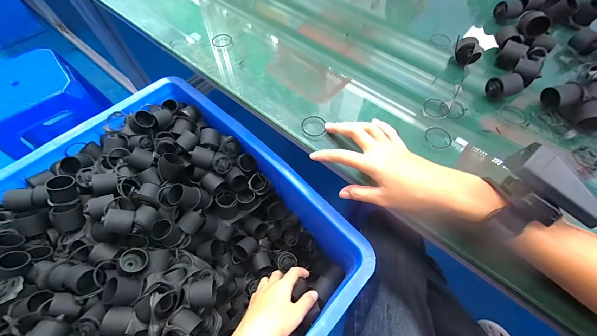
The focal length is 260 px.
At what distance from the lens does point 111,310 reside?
12.11 inches

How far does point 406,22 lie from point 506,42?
1048 millimetres

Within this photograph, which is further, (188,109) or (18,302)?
(188,109)

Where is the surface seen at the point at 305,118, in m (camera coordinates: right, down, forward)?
(0.009, -0.068, 0.352)

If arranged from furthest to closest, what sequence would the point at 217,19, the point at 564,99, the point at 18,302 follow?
the point at 217,19 → the point at 564,99 → the point at 18,302

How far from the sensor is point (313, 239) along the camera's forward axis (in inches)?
19.20

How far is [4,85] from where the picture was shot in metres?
0.79

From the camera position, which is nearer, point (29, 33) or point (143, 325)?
point (143, 325)

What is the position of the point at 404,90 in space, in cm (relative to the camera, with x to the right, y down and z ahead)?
(30.8, -22.6, 75.0)

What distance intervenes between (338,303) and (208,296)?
0.17 m

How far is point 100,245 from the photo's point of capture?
0.35m

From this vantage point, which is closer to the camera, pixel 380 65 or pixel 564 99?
pixel 564 99

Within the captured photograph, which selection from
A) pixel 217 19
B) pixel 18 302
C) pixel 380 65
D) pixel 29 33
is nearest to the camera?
pixel 18 302

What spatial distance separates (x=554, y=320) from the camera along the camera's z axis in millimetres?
242

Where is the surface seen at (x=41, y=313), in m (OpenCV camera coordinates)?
(-0.287, 0.163, 0.288)

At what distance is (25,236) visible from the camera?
359 millimetres

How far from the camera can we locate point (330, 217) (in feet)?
1.16

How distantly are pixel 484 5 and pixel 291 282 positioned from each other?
0.94 m

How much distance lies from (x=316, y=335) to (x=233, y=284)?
182 mm

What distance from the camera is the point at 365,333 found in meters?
0.35

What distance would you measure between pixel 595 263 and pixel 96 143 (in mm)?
643

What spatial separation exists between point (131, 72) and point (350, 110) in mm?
883

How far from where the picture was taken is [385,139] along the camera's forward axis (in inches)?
12.02
